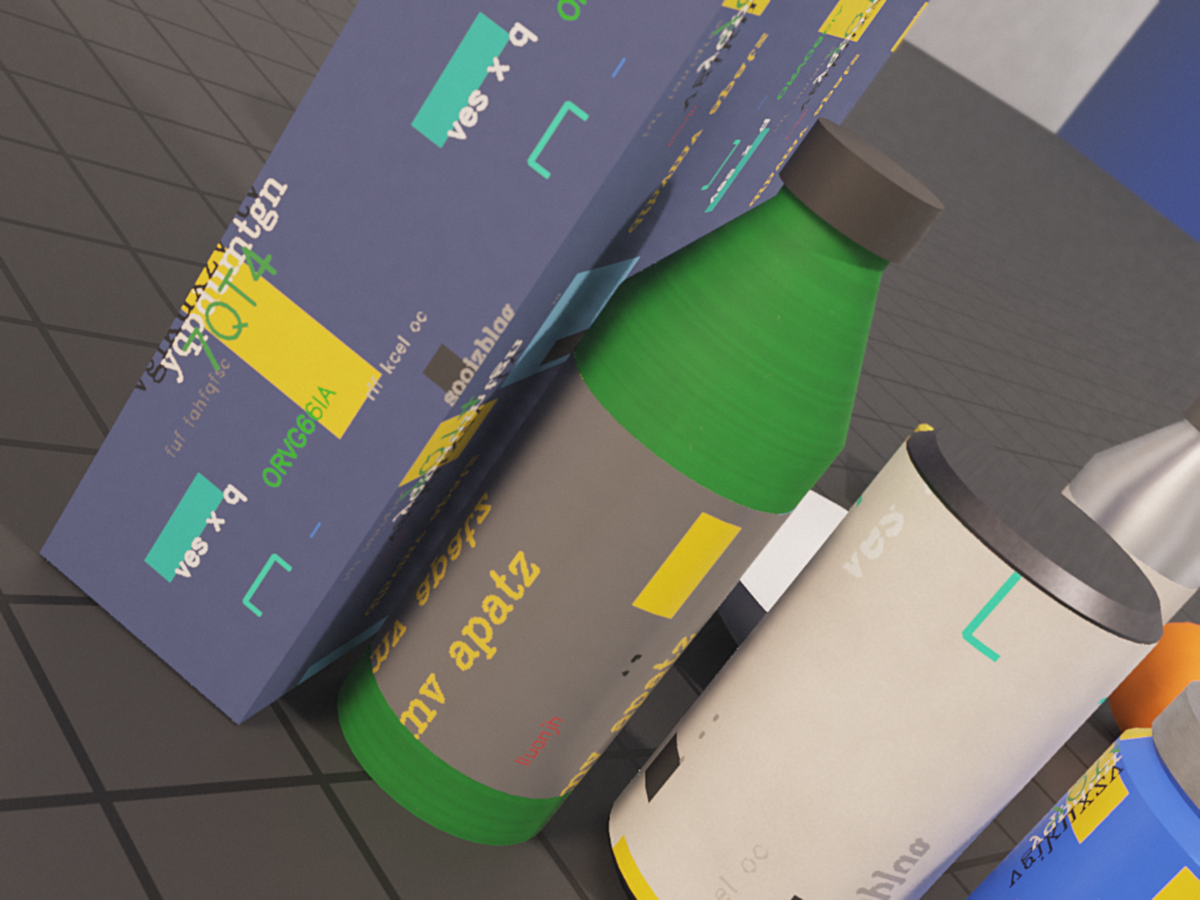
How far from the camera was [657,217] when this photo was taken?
336 millimetres

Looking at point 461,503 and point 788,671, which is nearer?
point 788,671

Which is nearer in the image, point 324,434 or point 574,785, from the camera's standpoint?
point 324,434

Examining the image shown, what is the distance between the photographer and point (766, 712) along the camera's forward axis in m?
0.34

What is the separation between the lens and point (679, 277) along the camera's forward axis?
1.012 feet

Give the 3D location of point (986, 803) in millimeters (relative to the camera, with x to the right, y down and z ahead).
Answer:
(80, 73, 331)

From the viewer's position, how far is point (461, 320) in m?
0.29

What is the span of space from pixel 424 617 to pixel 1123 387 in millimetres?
1242

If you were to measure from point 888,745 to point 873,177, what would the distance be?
11.3 centimetres

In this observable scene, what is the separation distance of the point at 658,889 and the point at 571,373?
4.57 inches

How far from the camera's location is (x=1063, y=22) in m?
4.90

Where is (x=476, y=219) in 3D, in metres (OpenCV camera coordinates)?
(-0.022, -0.042, 0.288)

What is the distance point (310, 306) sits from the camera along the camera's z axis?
30.3 cm

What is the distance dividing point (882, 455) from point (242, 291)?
0.52 metres

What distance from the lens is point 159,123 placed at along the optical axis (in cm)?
57.7

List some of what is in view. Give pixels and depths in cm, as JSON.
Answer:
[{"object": "bottle", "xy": [632, 499], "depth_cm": 30.7}]

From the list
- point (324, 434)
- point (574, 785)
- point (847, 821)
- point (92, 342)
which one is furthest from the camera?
point (92, 342)

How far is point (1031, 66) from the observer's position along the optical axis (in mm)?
4963
